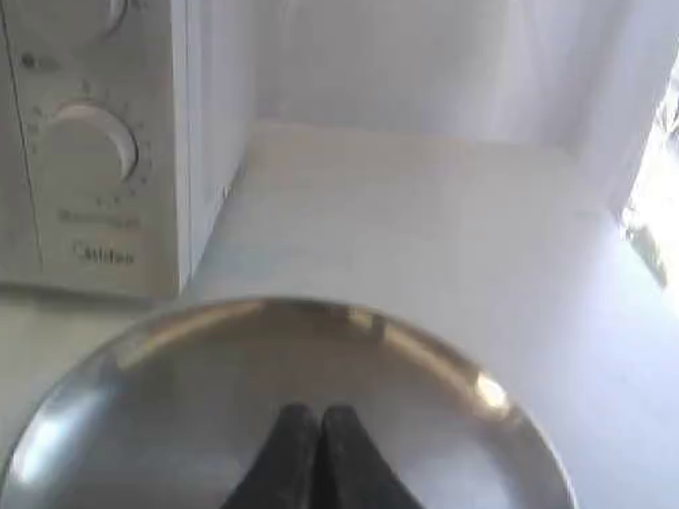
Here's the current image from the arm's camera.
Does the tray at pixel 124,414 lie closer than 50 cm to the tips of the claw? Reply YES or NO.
YES
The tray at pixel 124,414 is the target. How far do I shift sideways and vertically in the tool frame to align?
9.2 cm left and 11.2 cm down
